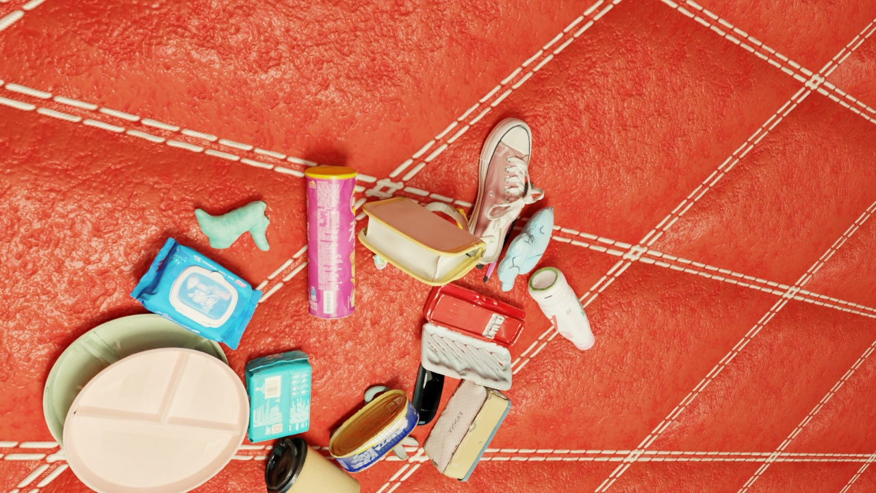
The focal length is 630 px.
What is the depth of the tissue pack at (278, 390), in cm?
93.8
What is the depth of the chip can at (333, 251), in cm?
89.4
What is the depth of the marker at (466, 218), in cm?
103.6
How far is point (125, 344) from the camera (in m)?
0.840
